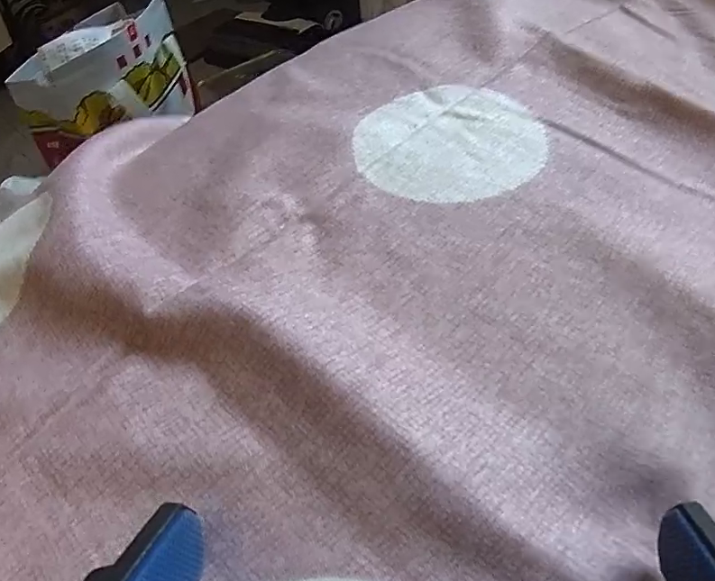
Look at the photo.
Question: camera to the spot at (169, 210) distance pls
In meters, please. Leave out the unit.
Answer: 0.184

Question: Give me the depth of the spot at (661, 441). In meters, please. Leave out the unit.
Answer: 0.112

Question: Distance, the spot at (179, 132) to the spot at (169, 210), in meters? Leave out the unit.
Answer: 0.061

